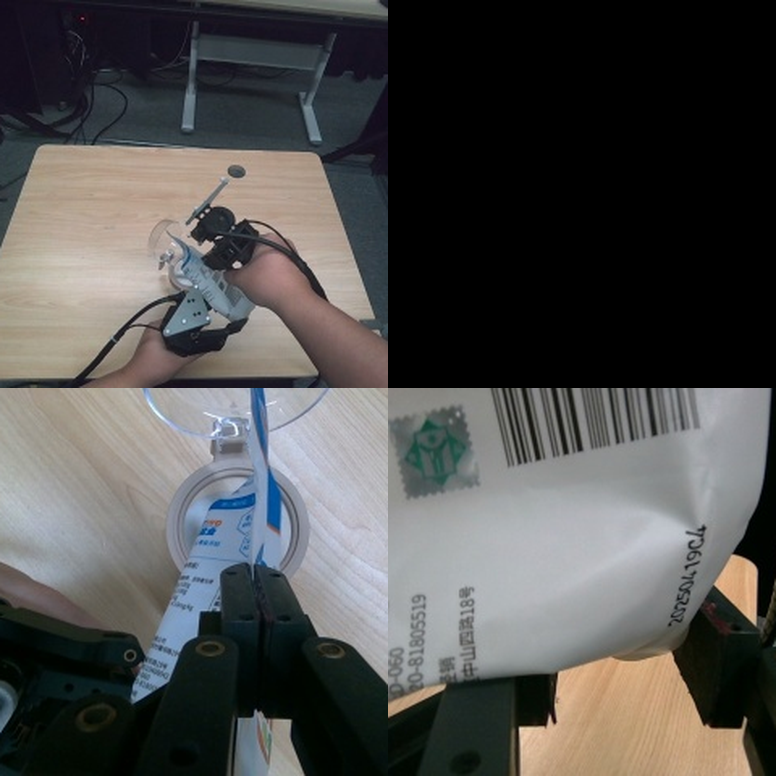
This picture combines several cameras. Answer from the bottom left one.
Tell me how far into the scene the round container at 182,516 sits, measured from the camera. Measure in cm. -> 19.3 centimeters
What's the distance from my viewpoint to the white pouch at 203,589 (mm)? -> 148 millimeters
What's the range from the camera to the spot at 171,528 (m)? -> 0.192 meters
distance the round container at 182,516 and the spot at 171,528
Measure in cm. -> 0.8 centimeters
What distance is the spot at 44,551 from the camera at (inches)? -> 11.4 inches
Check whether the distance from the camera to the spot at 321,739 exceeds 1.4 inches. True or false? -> true
